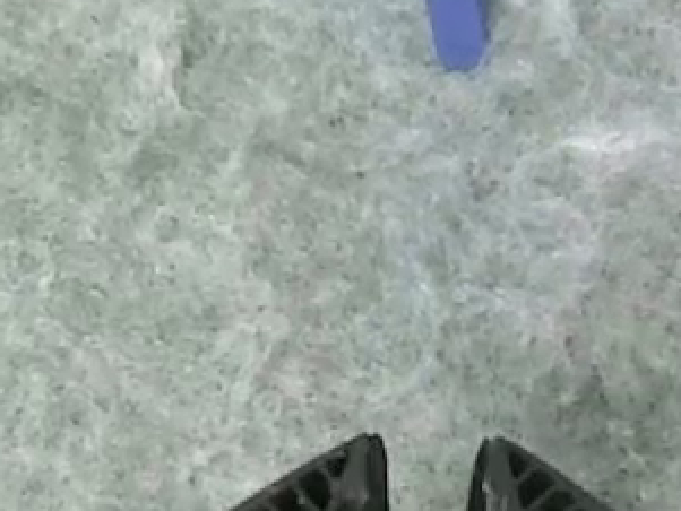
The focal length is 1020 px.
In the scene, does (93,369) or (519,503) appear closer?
(519,503)

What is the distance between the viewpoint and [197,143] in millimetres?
174

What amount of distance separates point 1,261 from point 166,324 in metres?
0.029

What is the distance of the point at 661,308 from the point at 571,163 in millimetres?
29

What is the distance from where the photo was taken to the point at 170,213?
0.565ft

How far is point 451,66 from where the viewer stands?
0.571ft

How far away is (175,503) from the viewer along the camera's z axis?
16.2cm

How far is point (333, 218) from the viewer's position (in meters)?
0.170

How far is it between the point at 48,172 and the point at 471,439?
82 millimetres

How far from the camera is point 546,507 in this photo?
0.114 meters

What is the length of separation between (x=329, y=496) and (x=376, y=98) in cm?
7.7

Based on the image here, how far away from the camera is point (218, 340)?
16.7 cm

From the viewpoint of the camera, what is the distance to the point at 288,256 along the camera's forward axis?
169 millimetres

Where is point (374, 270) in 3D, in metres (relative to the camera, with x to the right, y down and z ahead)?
(0.006, 0.002, 0.167)

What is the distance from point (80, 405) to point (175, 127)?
48 mm

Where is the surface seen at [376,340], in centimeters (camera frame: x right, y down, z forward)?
(0.6, 1.4, 16.5)

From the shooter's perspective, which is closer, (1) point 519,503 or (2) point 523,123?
(1) point 519,503

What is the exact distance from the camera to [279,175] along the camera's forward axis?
172mm

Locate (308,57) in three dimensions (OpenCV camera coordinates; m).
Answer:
(-0.005, -0.033, 0.176)

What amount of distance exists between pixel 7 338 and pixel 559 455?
0.090m

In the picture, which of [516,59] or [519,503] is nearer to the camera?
[519,503]
